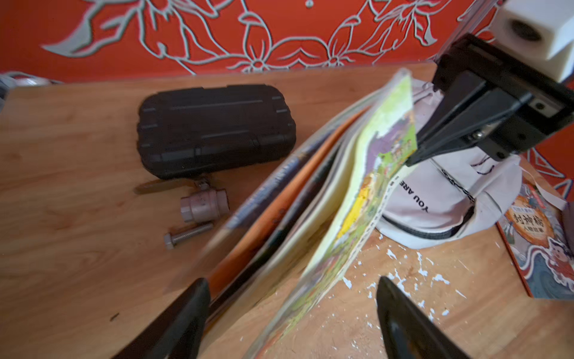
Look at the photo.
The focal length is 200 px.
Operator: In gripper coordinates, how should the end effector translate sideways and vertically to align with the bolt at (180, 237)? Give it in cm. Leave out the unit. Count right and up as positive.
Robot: (-15.8, -11.9)
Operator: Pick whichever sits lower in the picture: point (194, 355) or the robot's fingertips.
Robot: point (194, 355)
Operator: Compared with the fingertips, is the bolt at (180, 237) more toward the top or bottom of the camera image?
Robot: top
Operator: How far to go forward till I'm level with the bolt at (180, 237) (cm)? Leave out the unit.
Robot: 15.8
